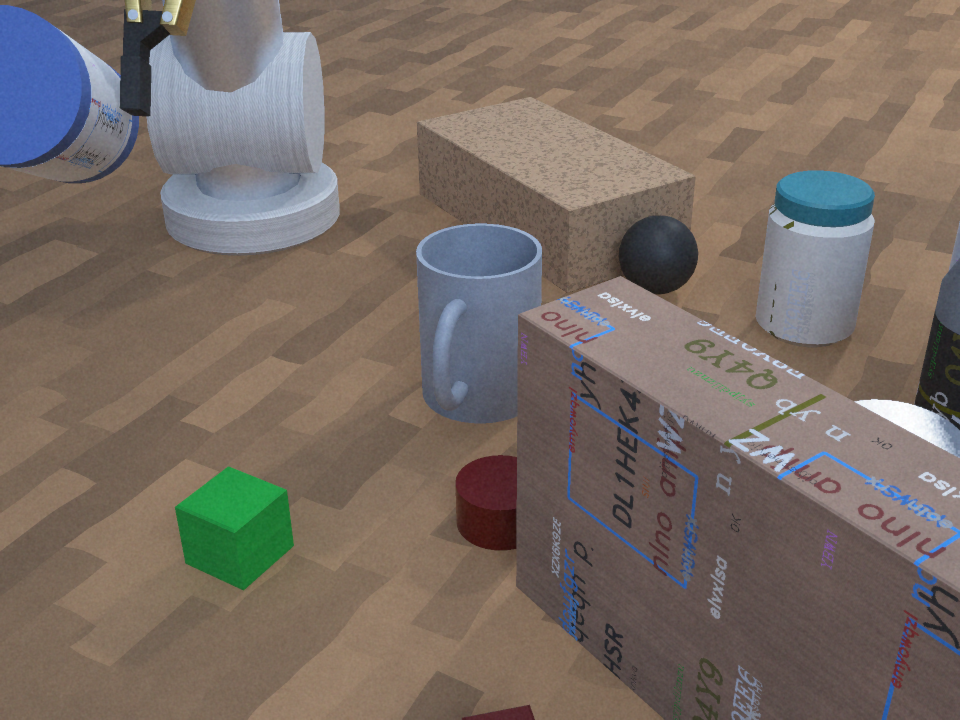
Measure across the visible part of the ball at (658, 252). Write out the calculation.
True span ≈ 5.4 cm
Edges: (625, 235), (693, 271)
Apparent span = √((693 - 625)² + (271 - 235)²) = 77 px
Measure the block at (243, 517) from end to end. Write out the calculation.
True span ≈ 6.2 cm
Edges: (190, 565), (278, 487)
Apparent span = √((278 - 190)² + (565 - 487)²) = 118 px
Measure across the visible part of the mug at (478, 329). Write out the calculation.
True span ≈ 12.2 cm
Edges: (478, 224), (478, 422)
Apparent span = 422 - 224 = 198 px
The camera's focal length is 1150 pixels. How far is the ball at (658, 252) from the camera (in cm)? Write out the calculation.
Distance from the camera = focal length · true span / apparent span = 1150 · 5.4 / 77 = 80.6 cm
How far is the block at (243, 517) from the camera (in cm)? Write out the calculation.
Distance from the camera = focal length · true span / apparent span = 1150 · 6.2 / 118 = 60.4 cm
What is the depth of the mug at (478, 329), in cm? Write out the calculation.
Distance from the camera = focal length · true span / apparent span = 1150 · 12.2 / 198 = 70.9 cm
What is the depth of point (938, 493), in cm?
38.4
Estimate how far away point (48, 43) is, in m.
0.453
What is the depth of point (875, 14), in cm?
148.6
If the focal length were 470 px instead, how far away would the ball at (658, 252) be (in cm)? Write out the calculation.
Distance from the camera = focal length · true span / apparent span = 470 · 5.4 / 77 = 33.0 cm
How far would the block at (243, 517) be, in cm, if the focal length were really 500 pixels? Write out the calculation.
Distance from the camera = focal length · true span / apparent span = 500 · 6.2 / 118 = 26.3 cm
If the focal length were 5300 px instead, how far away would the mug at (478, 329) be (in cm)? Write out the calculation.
Distance from the camera = focal length · true span / apparent span = 5300 · 12.2 / 198 = 326.6 cm
